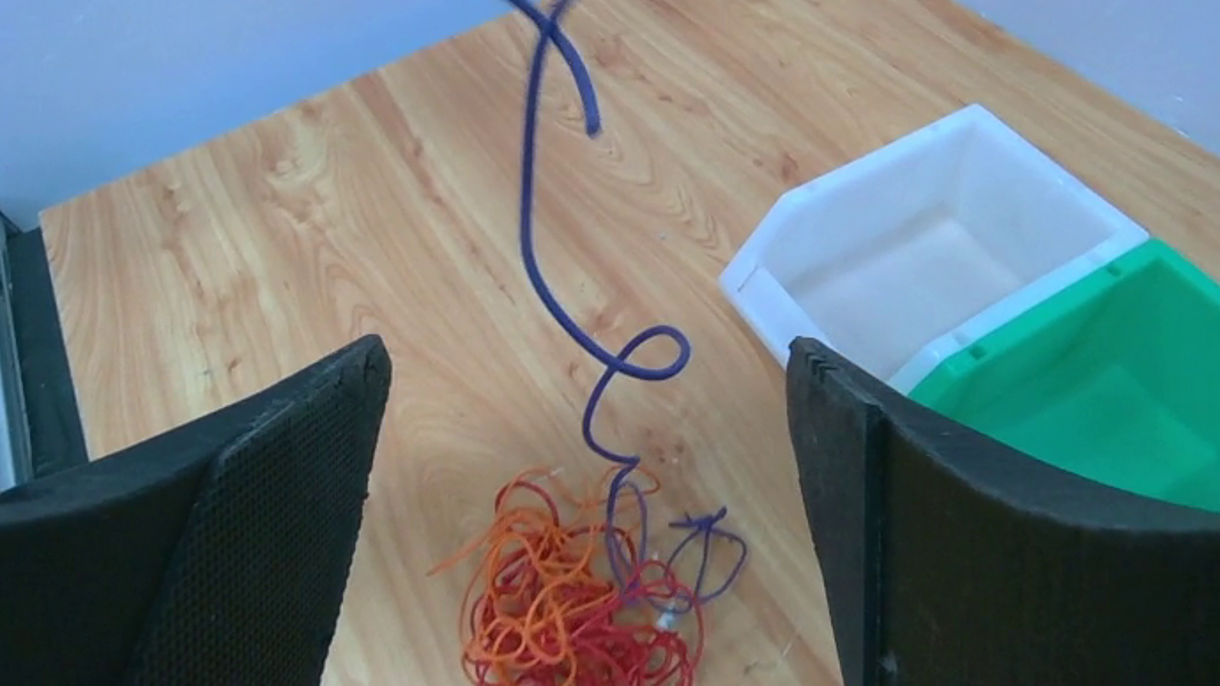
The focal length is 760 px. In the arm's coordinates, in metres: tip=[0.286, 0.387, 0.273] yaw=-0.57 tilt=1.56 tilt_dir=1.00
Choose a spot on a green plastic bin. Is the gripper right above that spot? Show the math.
Green plastic bin: at (1139, 384)
Going straight down, the gripper lands at: (630, 655)
Offset right in the image ≈ 0.278 m
Offset up in the image ≈ 0.132 m
Image right, in the arm's axes = (cos(yaw), sin(yaw)) = (cos(-0.57), sin(-0.57)) = (0.842, -0.540)
Image up, in the arm's axes = (-sin(yaw), cos(yaw)) = (0.540, 0.842)
Move = offset right * image right + offset up * image up = 0.278 * (0.842, -0.540) + 0.132 * (0.540, 0.842) = (0.305, -0.039) m
New position = tip + move = (0.286, 0.387) + (0.305, -0.039) = (0.591, 0.348) m
Length of the move = sqrt(0.305^2 + (-0.039)^2) = 0.307 m
Lined up (within 0.02 m)? 0.307 >= 0.02, so no
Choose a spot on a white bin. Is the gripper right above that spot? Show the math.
White bin: at (930, 239)
Going straight down, the gripper lands at: (630, 655)
Offset right in the image ≈ 0.192 m
Offset up in the image ≈ 0.240 m
Image right, in the arm's axes = (cos(yaw), sin(yaw)) = (cos(-0.57), sin(-0.57)) = (0.842, -0.540)
Image up, in the arm's axes = (-sin(yaw), cos(yaw)) = (0.540, 0.842)
Move = offset right * image right + offset up * image up = 0.192 * (0.842, -0.540) + 0.240 * (0.540, 0.842) = (0.291, 0.098) m
New position = tip + move = (0.286, 0.387) + (0.291, 0.098) = (0.577, 0.485) m
Length of the move = sqrt(0.291^2 + 0.098^2) = 0.307 m
Lined up (within 0.02 m)? 0.307 >= 0.02, so no
